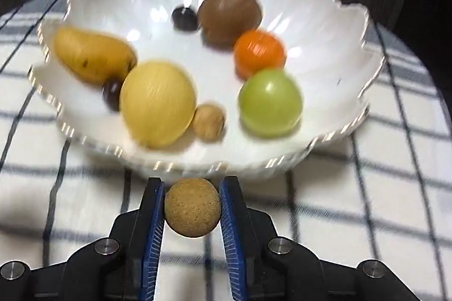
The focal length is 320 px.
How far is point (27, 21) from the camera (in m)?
0.382
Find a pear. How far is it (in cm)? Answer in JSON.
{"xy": [92, 54], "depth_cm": 24.9}
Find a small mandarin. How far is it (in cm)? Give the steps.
Position in the image: (259, 54)
Opposite edges: (233, 60), (282, 43)
Apparent size = √((282 - 233)² + (60 - 43)²) = 52 px
Actual size ≈ 4.5 cm
Depth = focal length · actual size / apparent size = 320 · 4.5 / 52 = 27.7 cm
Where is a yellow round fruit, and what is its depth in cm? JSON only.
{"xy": [157, 103], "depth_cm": 21.2}
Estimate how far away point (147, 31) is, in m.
0.330
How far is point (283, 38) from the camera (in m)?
0.313
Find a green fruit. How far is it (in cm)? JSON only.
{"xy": [269, 101], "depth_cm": 21.3}
